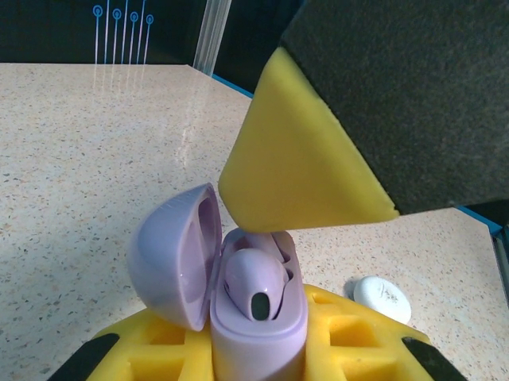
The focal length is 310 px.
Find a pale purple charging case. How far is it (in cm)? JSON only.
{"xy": [258, 333], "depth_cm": 5.6}
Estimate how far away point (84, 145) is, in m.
0.336
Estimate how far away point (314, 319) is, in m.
0.067
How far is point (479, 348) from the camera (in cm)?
27.5
